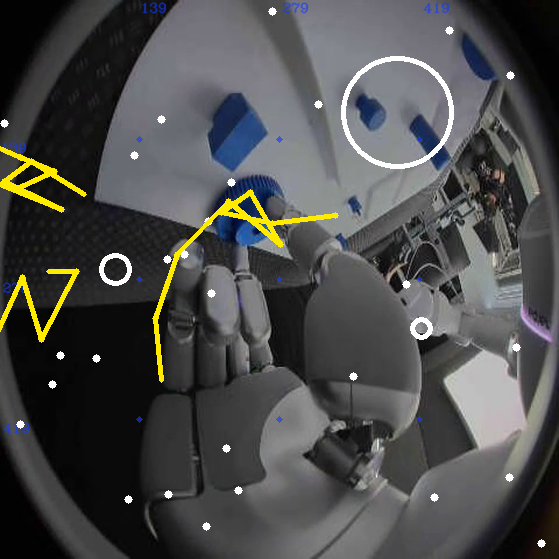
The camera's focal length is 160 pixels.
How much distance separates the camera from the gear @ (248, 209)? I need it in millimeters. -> 111 mm
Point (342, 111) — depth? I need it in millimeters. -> 72 mm
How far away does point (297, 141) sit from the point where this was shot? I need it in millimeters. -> 88 mm
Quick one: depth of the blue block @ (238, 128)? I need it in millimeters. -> 46 mm
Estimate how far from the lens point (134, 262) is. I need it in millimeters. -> 118 mm
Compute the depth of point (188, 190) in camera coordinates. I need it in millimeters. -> 87 mm
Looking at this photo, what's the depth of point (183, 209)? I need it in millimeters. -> 98 mm
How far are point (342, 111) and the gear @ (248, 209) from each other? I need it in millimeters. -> 86 mm
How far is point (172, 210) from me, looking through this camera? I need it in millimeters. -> 94 mm
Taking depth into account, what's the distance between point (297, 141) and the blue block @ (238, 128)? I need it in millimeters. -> 58 mm
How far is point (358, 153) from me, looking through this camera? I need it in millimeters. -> 111 mm
